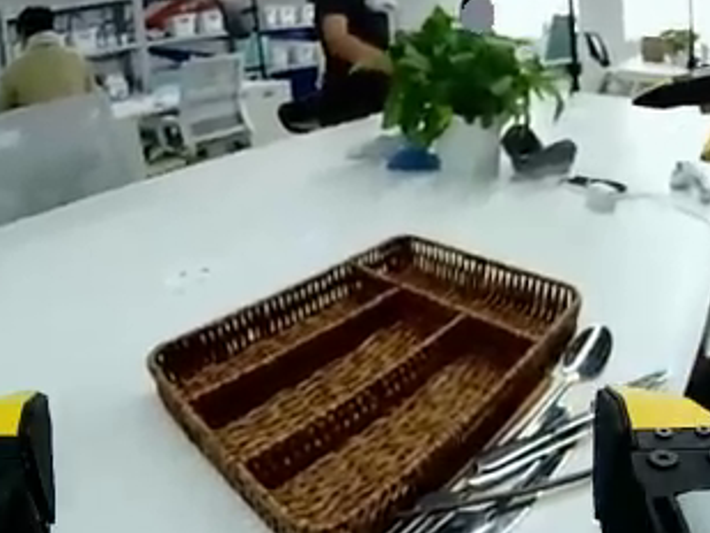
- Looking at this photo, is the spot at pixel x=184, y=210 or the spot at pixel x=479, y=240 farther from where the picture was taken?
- the spot at pixel x=184, y=210
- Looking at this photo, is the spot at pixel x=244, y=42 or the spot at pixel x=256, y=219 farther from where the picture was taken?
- the spot at pixel x=244, y=42
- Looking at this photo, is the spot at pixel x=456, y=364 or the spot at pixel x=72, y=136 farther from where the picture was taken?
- the spot at pixel x=72, y=136
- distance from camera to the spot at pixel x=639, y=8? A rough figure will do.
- 364 cm
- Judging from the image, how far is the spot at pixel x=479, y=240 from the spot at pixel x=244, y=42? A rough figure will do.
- 394 cm
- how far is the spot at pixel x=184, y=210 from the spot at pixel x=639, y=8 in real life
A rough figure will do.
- 478 cm
